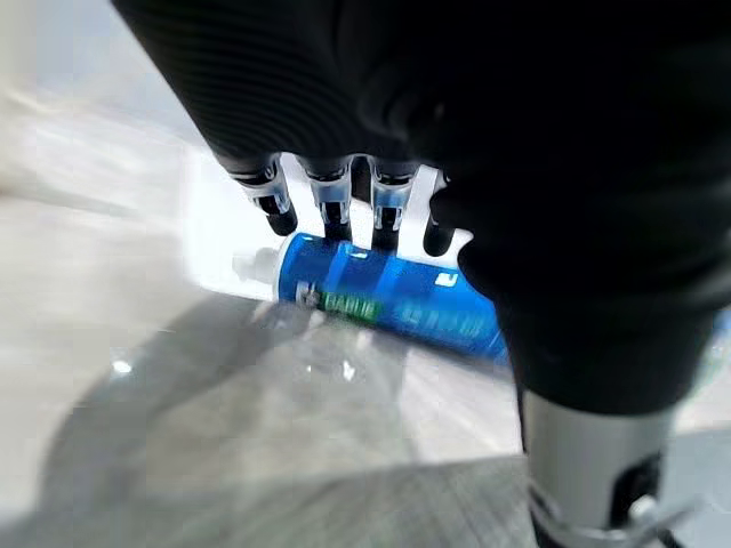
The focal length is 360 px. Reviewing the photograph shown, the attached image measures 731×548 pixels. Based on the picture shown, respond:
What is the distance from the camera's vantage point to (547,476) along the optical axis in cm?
9.1

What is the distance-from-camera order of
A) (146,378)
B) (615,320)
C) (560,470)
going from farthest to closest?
(146,378), (560,470), (615,320)

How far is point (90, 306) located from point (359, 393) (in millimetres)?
108

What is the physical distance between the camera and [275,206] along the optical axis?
0.487ft

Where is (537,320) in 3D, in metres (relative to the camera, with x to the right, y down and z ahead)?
(0.029, 0.004, 0.062)

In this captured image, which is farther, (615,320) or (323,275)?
(323,275)

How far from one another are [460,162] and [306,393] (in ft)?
0.40

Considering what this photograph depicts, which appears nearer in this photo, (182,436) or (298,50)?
(298,50)

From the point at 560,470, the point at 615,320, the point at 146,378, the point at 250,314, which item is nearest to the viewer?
the point at 615,320

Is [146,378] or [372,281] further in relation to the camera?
[372,281]

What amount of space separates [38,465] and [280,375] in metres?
0.08

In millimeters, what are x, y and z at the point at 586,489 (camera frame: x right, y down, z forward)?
(53, 48, 89)

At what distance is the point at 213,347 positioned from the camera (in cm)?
13.3

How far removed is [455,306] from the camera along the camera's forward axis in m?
0.17

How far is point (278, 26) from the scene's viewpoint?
0.191ft

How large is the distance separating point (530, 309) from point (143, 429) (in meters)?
0.13

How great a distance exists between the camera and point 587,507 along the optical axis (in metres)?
0.09

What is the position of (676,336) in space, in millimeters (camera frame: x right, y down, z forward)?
(52, 7, 62)

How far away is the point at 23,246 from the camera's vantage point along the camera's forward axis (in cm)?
12.4

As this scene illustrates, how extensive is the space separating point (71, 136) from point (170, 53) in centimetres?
21.5

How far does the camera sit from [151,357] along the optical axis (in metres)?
0.12

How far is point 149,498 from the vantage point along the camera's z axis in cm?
13.0

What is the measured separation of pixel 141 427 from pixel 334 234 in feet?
0.40
